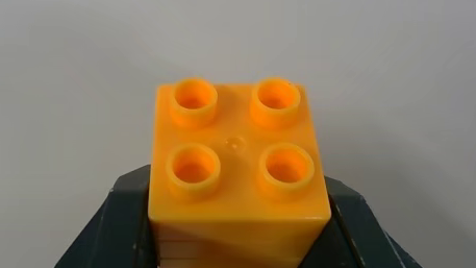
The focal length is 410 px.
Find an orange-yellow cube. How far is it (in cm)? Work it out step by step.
Location: (240, 211)
Edges: (150, 181), (324, 181)
Apparent size = 324 - 150 = 174 px
Real size ≈ 3.1 cm
Depth = focal length · real size / apparent size = 410 · 3.1 / 174 = 7.3 cm
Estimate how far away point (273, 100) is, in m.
0.084
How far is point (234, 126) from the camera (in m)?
0.081
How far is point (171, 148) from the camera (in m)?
0.080
